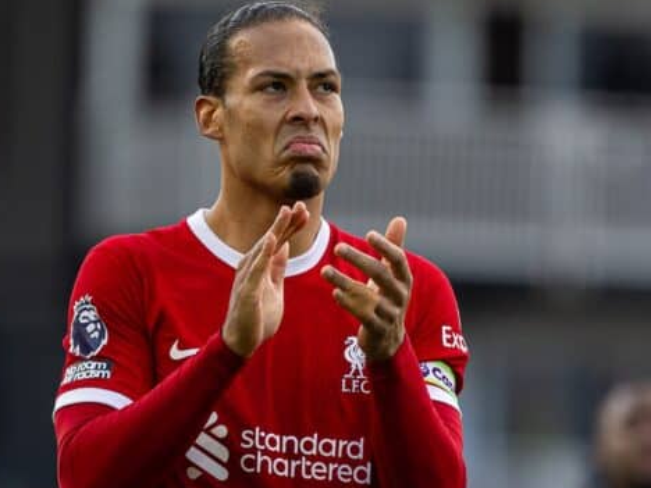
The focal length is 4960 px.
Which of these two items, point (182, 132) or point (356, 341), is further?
point (182, 132)

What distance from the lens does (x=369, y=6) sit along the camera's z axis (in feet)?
165

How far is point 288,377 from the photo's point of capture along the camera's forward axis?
11.9 m

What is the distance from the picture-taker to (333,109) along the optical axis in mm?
11836

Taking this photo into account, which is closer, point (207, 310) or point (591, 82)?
point (207, 310)

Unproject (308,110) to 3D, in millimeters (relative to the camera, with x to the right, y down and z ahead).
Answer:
(-41, -315, 11719)

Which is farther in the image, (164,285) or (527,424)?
(527,424)

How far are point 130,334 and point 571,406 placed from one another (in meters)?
37.7

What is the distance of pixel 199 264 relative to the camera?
12.2 m

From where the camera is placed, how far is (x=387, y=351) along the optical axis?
11.0 m

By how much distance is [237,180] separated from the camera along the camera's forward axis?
39.9ft

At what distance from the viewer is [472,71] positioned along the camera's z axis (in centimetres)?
5144

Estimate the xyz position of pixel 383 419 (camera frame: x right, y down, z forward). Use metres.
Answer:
(0.13, 0.40, 11.27)

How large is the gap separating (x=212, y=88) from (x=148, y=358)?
0.76m

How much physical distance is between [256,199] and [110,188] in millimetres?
36096

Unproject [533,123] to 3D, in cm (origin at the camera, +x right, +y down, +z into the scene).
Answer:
(206, -120, 4926)

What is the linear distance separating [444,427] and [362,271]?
80 centimetres

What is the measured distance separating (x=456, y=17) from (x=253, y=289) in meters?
40.0

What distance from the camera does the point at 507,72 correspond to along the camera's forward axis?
51693mm

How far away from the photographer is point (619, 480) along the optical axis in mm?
19409

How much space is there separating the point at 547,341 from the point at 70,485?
38.6 meters
